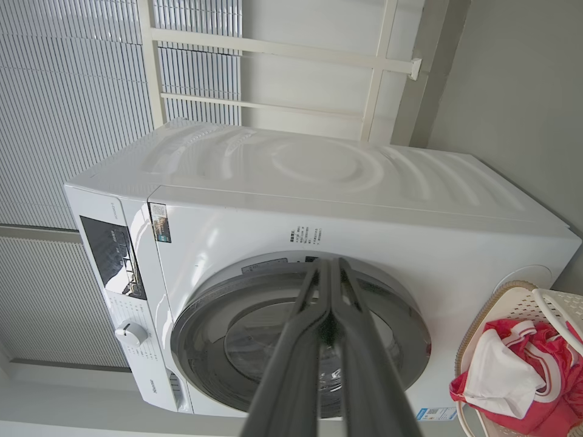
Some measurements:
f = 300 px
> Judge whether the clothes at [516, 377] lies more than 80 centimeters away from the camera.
no
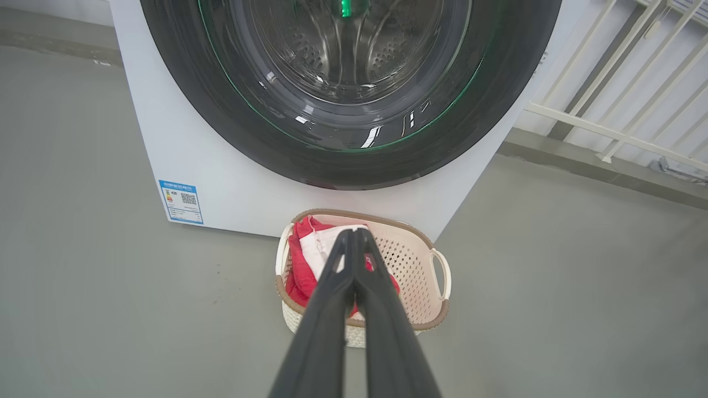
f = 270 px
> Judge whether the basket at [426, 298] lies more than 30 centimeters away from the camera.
yes
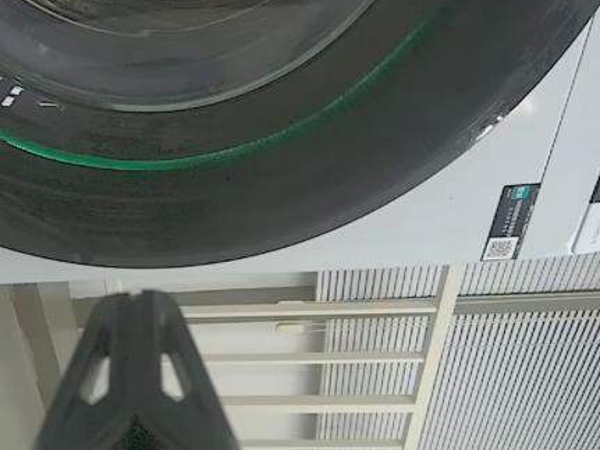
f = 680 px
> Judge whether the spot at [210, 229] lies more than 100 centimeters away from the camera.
no
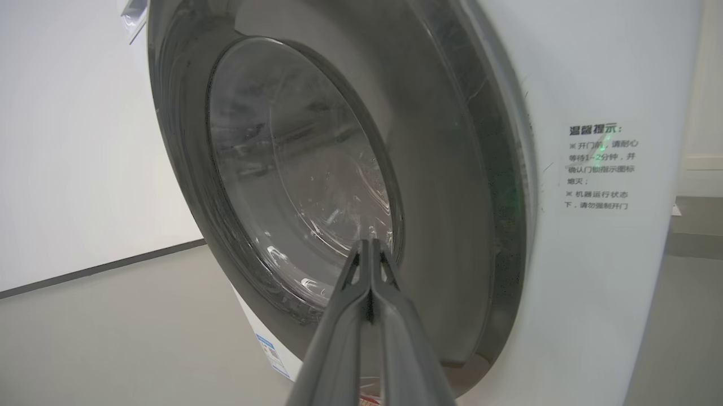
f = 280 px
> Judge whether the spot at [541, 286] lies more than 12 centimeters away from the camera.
yes
